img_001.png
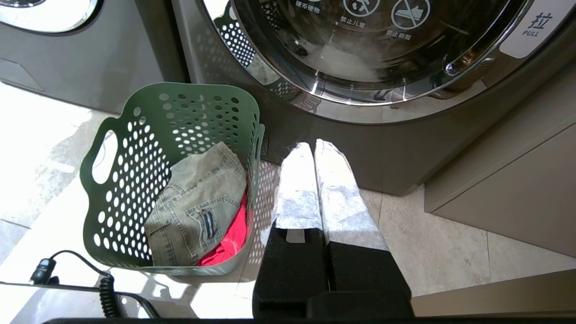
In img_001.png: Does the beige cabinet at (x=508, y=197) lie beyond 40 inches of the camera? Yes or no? no
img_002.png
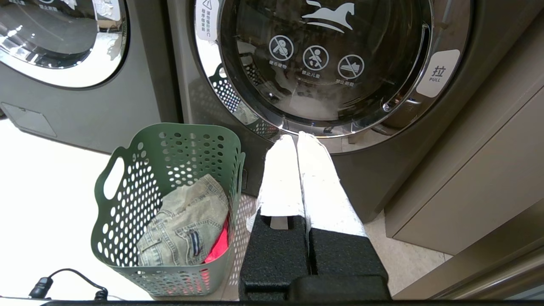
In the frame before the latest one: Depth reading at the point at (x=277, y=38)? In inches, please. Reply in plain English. It's roughly 20.5 inches from the lens.
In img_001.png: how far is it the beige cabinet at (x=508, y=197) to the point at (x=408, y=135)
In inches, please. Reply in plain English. I get 12.3 inches.
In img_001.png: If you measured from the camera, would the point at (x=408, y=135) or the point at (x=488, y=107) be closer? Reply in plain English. The point at (x=488, y=107) is closest.
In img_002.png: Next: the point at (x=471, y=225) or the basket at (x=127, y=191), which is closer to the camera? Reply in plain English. That would be the basket at (x=127, y=191).
